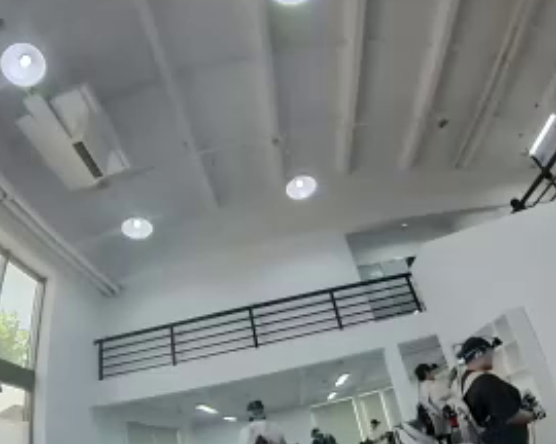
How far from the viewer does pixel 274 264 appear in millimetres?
5668

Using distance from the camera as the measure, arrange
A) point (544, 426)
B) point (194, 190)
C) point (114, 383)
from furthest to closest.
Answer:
point (194, 190), point (114, 383), point (544, 426)

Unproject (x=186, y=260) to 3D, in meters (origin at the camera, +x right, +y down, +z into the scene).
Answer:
(-1.764, 0.681, 5.900)

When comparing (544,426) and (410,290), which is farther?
(410,290)

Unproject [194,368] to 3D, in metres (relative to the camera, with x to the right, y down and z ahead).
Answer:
(-1.343, 2.264, 4.426)

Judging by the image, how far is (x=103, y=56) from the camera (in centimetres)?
398.4

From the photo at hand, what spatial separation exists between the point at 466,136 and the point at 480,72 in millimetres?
1372

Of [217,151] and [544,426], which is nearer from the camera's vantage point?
[544,426]

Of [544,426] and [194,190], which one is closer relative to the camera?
[544,426]

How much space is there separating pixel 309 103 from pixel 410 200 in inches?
107.27

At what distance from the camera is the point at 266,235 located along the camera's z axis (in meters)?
6.055

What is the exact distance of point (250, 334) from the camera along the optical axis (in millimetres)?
4881

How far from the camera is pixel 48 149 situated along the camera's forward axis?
3697 millimetres

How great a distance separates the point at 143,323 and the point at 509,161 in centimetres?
859.2

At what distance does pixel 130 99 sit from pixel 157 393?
4562 millimetres

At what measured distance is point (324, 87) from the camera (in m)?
5.320

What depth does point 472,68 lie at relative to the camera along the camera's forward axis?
5172 millimetres

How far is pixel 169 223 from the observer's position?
645.3cm

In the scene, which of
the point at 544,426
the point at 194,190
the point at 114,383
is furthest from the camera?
the point at 194,190

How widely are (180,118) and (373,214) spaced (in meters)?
3.846

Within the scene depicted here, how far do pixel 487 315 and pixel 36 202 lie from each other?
6.812 m

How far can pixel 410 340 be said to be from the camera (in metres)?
4.404

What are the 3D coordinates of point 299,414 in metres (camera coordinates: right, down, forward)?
(0.628, 5.110, 7.272)
